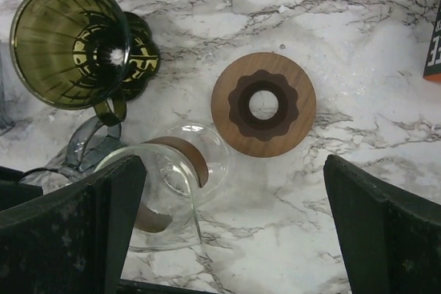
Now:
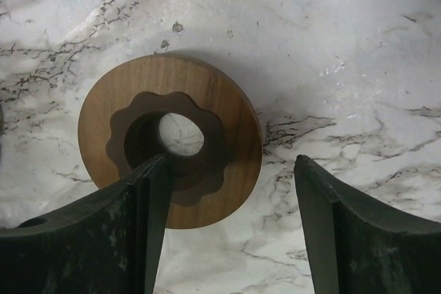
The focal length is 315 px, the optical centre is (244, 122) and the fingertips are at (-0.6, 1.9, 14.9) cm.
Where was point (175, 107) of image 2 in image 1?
[277, 81]
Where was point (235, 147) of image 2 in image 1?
[300, 112]
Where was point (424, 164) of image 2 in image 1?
[397, 157]
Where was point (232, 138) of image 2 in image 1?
[300, 106]
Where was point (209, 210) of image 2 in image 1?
[273, 147]
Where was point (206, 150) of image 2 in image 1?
[283, 110]
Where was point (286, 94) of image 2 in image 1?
[329, 96]
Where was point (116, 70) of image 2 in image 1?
[251, 55]
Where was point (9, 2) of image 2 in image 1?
[195, 10]
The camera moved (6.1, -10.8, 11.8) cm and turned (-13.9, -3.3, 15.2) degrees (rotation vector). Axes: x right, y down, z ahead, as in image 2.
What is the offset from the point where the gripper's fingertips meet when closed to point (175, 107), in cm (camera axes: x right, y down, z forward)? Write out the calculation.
Same point in image 1: (277, 81)
Lens distortion: small
Corrected for the turn = (277, 81) rotated by (13.9, 3.3, -15.2) degrees = (275, -11)
Shift in y = -11 - 107 = -118 px
Pixels from centre = -11 - 122 = -133 px
Depth = (focal length × move down - pixels from centre × move ahead) / shift = (315 × (-10.8) - (-133) × 11.8) / (-118) = (-3402 - (-1569.4)) / (-118) = -1832.6 / (-118) = 15.5 cm
Right of the camera = (x - centre x) × depth / focal length = (175 - 244) × 15.5 / 315 = -3.4 cm
Down from the camera = (y - centre y) × depth / focal length = (107 - 122) × 15.5 / 315 = -0.7 cm
From the fingertips = (right, down, depth) - fingertips = (-3.4, -0.7, 15.5) - (-0.6, 1.9, 14.9) = (-2.8, -2.6, 0.6) cm
Between the fingers? no
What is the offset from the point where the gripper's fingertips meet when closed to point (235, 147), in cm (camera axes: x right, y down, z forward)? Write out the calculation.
Same point in image 1: (300, 112)
Lens distortion: small
Corrected for the turn = (300, 112) rotated by (13.9, 3.3, -15.2) degrees = (306, 16)
Shift in y = 16 - 147 = -131 px
Pixels from centre = 16 - 122 = -106 px
Depth = (focal length × move down - pixels from centre × move ahead) / shift = (315 × (-10.8) - (-106) × 11.8) / (-131) = (-3402 - (-1250.8)) / (-131) = -2151.2 / (-131) = 16.4 cm
Right of the camera = (x - centre x) × depth / focal length = (235 - 244) × 16.4 / 315 = -0.5 cm
Down from the camera = (y - centre y) × depth / focal length = (147 - 122) × 16.4 / 315 = 1.3 cm
From the fingertips = (right, down, depth) - fingertips = (-0.5, 1.3, 16.4) - (-0.6, 1.9, 14.9) = (0.1, -0.6, 1.5) cm
Between the fingers? maybe
